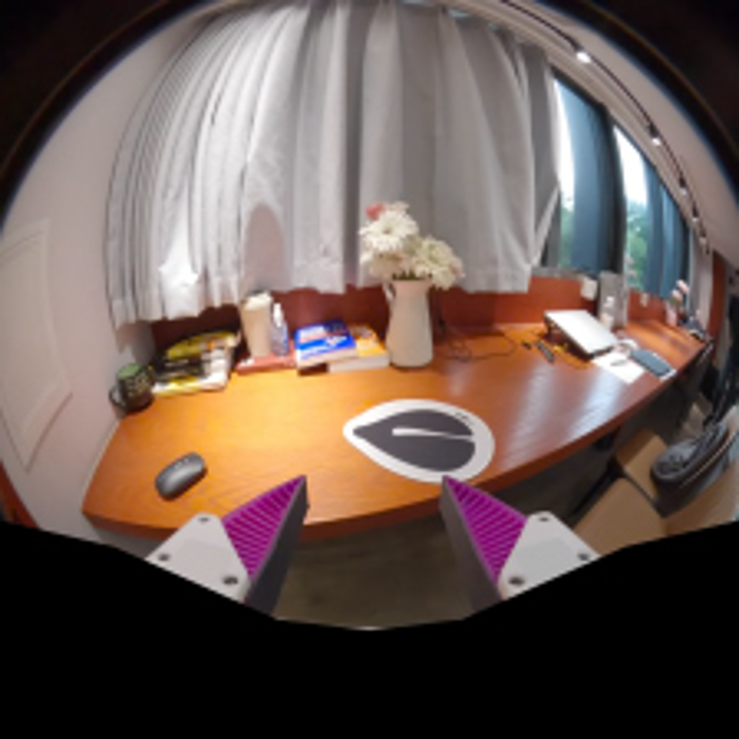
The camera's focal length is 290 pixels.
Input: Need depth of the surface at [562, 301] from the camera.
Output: Depth: 1033 mm.
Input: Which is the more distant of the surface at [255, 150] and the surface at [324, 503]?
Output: The farther one is the surface at [255, 150].
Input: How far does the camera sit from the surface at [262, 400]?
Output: About 593 mm from the camera.
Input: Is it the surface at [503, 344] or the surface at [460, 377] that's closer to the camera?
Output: The surface at [460, 377] is closer.
